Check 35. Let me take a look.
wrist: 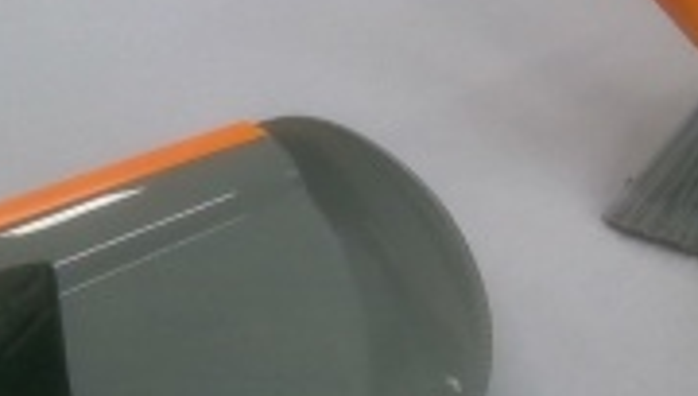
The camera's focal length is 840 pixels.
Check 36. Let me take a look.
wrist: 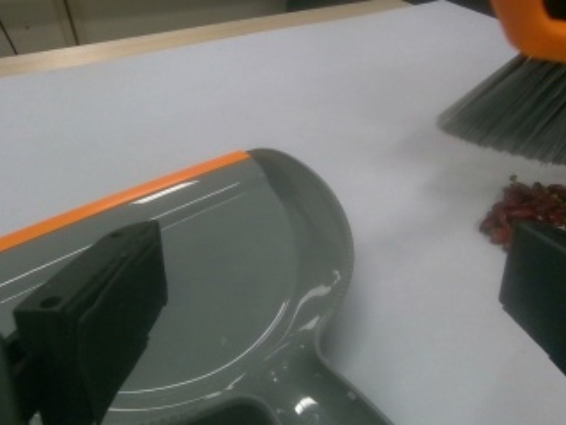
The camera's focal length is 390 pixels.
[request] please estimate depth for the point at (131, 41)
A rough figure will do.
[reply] 44 cm.
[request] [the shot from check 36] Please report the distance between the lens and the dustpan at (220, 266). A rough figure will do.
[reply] 19 cm.
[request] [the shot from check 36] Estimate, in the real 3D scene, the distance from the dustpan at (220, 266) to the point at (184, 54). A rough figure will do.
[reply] 27 cm.
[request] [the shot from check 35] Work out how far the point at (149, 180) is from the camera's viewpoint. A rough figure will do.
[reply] 24 cm.
